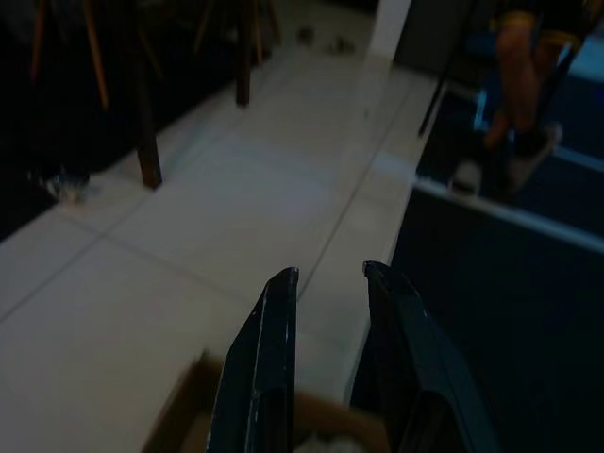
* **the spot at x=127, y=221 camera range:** 992 mm
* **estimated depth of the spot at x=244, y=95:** 1413 mm
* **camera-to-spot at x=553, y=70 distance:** 1147 mm
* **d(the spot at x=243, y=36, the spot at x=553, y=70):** 970 mm
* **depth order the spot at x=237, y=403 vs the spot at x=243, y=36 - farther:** the spot at x=243, y=36
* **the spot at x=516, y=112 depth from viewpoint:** 1163 mm
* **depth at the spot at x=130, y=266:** 903 mm
